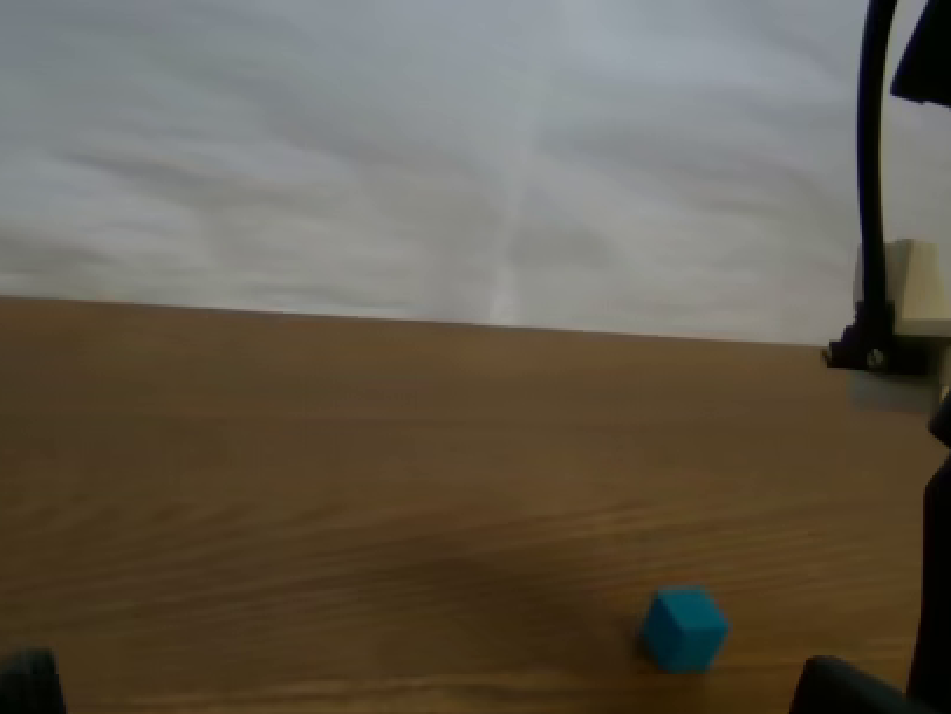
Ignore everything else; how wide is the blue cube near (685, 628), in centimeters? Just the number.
4
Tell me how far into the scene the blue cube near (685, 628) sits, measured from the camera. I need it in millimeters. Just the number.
342
